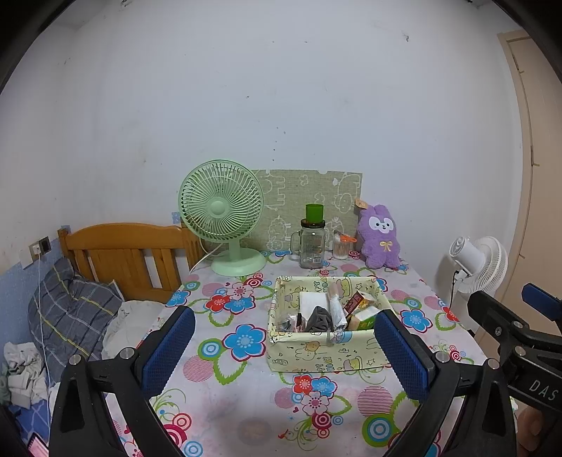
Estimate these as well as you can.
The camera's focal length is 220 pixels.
Of pixel <275, 132> and pixel <136, 325>, the more distant from the viewpoint is pixel <275, 132>.
For pixel <273, 196> versus pixel <238, 191>, closer to the camera is pixel <238, 191>.
Straight-line distance, pixel <458, 163> to pixel <136, 325>: 131.4 centimeters.
The distance from the camera to pixel <206, 271> is 63.6 centimeters.
Along the camera's viewing axis, pixel <198, 79> is 54.5 centimeters out.
Taking depth into account, pixel <198, 79> and pixel <238, 191> are 49.8 centimeters apart.
From the viewpoint of this photo, pixel <458, 163> is 64.1 centimeters away.
